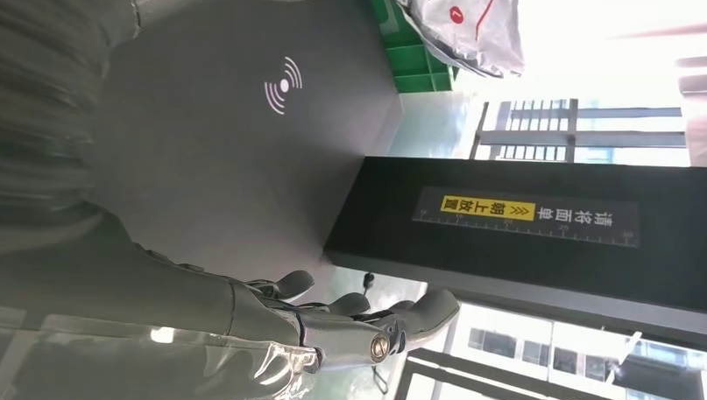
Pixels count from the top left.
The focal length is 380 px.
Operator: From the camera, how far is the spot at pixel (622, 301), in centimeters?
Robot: 27.6
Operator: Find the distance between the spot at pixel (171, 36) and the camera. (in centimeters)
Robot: 23.2
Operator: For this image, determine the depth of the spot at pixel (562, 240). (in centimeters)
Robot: 31.8
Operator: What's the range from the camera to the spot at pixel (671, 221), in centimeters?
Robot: 29.4
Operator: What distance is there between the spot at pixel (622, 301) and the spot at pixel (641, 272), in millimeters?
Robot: 28
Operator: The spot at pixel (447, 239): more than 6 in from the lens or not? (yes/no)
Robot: Yes.
